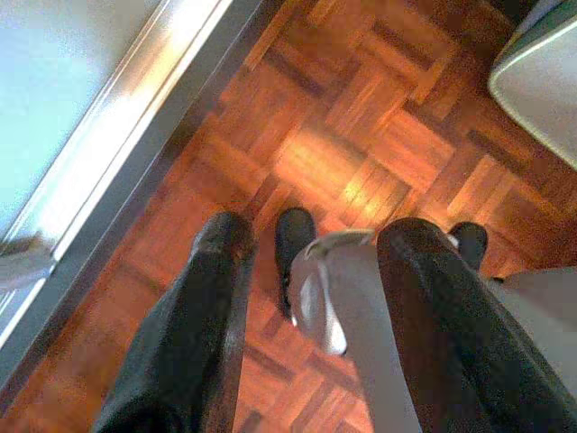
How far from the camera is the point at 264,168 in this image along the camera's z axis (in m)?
0.64

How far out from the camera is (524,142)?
658mm

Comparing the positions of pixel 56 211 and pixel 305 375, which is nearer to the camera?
pixel 56 211

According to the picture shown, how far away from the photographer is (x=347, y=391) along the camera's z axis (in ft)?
2.19

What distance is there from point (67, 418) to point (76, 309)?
0.624ft

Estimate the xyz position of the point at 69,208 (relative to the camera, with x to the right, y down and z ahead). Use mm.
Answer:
(-306, -10, 505)

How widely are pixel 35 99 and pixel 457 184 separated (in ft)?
2.08

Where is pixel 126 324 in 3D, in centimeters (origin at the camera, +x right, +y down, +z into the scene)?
(-28.0, 18.4, 62.2)

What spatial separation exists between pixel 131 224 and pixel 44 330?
198 mm

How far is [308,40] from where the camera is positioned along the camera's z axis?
2.051 feet

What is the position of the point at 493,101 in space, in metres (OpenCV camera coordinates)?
(0.359, -0.204, 0.649)

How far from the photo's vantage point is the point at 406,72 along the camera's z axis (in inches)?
25.18

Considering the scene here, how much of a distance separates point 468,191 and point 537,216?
0.462ft

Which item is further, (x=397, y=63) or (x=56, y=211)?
(x=397, y=63)

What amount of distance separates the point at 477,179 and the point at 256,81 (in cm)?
42.8

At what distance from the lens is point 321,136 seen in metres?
0.64

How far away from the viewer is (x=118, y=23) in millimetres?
428

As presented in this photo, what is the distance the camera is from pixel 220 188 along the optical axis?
0.63 metres

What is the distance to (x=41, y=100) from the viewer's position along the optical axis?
1.285 ft

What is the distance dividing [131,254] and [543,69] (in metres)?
0.68
